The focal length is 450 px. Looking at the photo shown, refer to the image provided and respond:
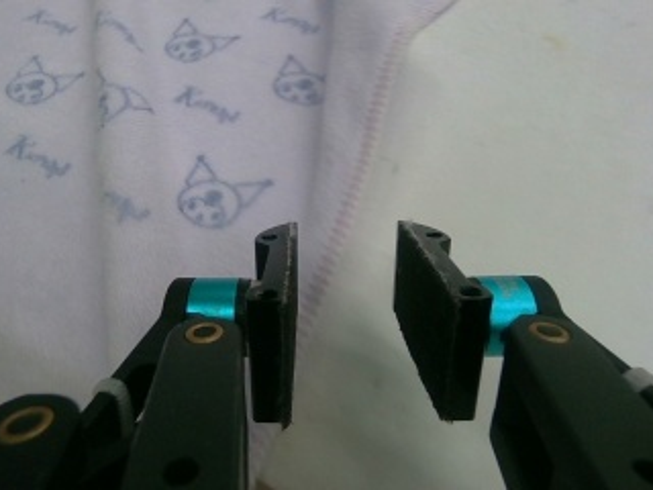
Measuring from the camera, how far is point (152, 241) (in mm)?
134

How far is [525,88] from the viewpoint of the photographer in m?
0.172

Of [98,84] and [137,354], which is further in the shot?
[98,84]

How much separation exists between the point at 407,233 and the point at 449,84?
3.96 inches

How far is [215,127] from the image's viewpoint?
15.9 cm

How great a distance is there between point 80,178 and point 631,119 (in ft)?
0.640

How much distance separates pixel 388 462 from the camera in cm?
10.5

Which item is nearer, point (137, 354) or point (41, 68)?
point (137, 354)

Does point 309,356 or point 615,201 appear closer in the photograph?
point 309,356

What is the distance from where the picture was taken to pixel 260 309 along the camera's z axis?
0.234ft

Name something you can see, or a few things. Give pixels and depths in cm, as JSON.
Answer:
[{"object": "cloth", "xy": [74, 154], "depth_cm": 15.2}]

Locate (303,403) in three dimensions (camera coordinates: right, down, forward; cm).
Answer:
(-0.6, 4.0, 11.1)

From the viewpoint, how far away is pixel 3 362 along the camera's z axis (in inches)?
4.63

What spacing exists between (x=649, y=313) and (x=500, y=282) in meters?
0.073

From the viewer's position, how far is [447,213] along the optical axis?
142 millimetres

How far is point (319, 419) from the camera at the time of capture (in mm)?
109

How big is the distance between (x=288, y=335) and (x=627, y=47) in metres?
0.193

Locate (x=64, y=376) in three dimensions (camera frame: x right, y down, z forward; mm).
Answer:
(-71, 35, 115)
